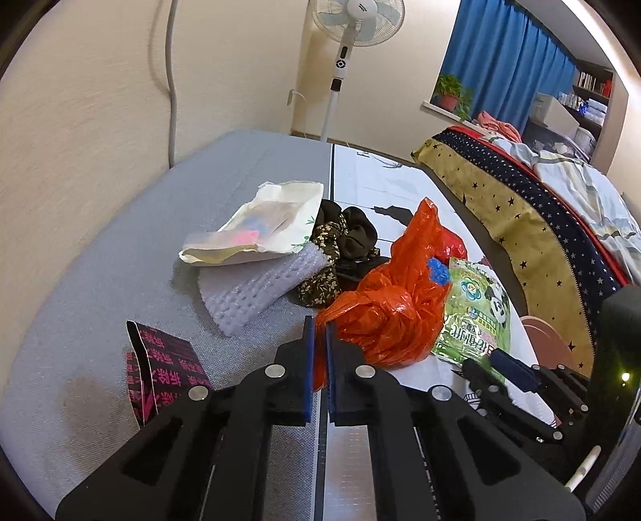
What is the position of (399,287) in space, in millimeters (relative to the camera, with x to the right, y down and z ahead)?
(47, 16, 142)

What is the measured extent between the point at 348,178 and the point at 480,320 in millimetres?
295

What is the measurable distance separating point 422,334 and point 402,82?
152.9cm

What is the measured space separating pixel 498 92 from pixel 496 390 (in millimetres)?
2557

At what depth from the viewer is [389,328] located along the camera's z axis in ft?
0.43

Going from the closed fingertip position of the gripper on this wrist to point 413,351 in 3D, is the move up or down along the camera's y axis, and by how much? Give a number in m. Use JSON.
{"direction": "down", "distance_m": 0.020}

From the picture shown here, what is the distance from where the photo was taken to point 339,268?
0.19 m

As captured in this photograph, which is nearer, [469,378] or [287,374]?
[287,374]

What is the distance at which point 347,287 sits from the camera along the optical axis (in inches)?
7.75

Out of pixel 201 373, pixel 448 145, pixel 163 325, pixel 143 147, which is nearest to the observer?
pixel 201 373

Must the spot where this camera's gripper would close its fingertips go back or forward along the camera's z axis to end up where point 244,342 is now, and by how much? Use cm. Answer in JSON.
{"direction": "forward", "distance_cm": 2.2}

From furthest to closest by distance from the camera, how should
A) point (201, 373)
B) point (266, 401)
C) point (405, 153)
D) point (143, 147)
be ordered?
point (405, 153)
point (143, 147)
point (201, 373)
point (266, 401)

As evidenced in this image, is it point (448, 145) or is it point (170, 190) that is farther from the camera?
point (448, 145)

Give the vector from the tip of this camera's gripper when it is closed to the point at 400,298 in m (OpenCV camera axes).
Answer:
(0.046, -0.014, 0.005)

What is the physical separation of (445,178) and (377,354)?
0.92 meters

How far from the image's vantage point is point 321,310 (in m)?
0.19

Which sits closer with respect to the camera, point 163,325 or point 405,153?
point 163,325

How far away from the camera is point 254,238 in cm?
17.7

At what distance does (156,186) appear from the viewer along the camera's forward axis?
25.3 centimetres

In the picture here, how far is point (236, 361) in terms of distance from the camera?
0.14 meters

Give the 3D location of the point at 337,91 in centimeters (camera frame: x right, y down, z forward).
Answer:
(8.6, -86.0, 103.4)

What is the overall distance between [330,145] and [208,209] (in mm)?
356

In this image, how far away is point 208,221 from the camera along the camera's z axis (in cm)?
23.1

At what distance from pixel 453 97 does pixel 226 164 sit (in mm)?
1770

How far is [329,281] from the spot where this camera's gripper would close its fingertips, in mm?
60

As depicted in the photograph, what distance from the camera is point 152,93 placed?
0.19 metres

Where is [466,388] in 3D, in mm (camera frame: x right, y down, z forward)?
(116, 100, 152)
